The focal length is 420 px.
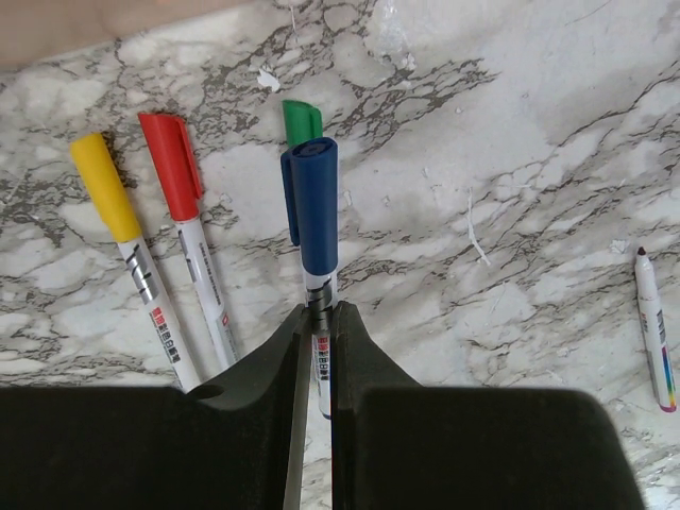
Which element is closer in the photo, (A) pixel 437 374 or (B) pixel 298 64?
(B) pixel 298 64

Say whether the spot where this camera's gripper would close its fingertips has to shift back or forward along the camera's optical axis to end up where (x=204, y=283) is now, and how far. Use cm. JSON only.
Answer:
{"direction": "forward", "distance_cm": 2.9}

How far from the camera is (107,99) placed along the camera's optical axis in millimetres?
153

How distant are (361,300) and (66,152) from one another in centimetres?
13.9

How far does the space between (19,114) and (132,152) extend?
0.128 ft

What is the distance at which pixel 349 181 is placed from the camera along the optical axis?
0.180m

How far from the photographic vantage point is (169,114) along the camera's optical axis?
158 millimetres

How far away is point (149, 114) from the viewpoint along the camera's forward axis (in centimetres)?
14.8

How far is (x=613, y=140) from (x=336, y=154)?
0.157 metres

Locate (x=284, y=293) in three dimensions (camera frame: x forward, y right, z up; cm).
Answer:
(19.8, -2.8, -1.6)

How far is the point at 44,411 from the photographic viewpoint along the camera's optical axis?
3.2cm

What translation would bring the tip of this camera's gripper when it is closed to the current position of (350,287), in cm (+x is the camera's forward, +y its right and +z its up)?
(5.3, 1.0, 0.6)

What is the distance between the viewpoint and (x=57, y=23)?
5.54 inches

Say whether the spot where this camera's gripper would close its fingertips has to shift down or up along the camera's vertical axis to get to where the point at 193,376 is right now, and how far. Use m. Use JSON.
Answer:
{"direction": "down", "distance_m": 0.037}

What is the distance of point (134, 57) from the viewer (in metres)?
0.148

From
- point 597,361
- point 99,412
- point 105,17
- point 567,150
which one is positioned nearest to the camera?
point 99,412

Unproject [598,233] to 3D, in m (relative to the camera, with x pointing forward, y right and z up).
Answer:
(0.210, 0.130, 0.014)

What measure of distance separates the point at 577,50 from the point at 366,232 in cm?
11.6

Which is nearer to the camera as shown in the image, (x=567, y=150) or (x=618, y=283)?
(x=567, y=150)

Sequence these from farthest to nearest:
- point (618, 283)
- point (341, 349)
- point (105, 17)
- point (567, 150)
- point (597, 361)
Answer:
1. point (597, 361)
2. point (618, 283)
3. point (567, 150)
4. point (105, 17)
5. point (341, 349)

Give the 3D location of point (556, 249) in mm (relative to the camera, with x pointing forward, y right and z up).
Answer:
(210, 108, 6)

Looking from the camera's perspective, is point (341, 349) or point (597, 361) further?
point (597, 361)

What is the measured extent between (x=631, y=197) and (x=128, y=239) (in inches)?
9.18

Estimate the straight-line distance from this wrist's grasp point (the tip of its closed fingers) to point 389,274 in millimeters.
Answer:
62

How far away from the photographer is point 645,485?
0.312m

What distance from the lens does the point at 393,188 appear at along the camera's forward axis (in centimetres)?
18.4

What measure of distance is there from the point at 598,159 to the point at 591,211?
2.6 centimetres
